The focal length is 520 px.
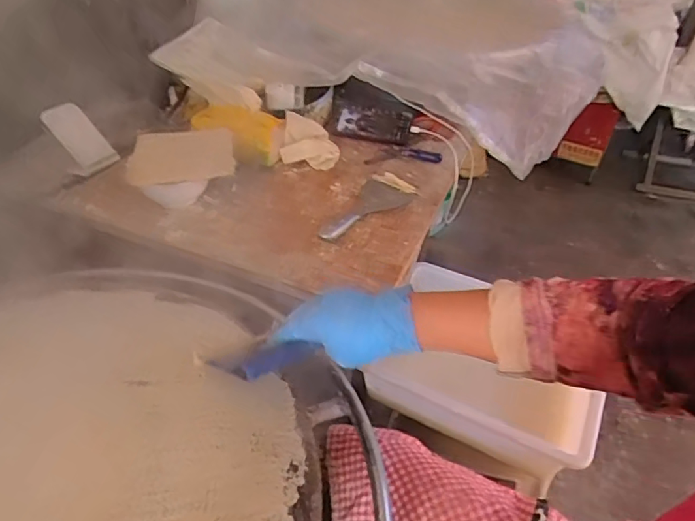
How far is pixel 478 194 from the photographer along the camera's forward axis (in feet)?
6.283

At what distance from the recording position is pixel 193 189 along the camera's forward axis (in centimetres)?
81.5

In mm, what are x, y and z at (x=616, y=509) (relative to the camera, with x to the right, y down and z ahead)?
(547, 507, 1059)

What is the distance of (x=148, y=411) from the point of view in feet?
1.788

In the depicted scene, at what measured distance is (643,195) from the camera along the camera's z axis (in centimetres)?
189.5

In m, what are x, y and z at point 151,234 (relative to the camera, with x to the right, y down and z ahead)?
(-0.305, -0.041, 0.811)

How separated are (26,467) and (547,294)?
19.66 inches

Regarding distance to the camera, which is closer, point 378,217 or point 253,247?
point 253,247

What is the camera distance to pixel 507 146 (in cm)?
107.3

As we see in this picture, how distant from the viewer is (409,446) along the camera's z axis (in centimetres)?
64.5

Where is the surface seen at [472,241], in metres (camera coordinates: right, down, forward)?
(0.408, -0.061, 1.698)

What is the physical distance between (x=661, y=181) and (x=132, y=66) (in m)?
1.796

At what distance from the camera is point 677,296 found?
1.131ft

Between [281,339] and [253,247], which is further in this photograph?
[253,247]

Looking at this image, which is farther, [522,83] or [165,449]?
[522,83]

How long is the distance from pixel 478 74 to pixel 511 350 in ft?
2.281

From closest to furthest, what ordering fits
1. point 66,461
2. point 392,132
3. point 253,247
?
1. point 66,461
2. point 253,247
3. point 392,132

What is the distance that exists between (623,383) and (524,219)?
1467mm

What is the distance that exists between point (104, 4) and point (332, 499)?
103.7 cm

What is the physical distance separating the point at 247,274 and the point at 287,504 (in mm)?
349

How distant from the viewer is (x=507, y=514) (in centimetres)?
54.3

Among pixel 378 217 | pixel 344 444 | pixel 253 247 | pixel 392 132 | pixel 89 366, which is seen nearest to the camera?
pixel 89 366

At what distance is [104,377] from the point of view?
0.574 metres
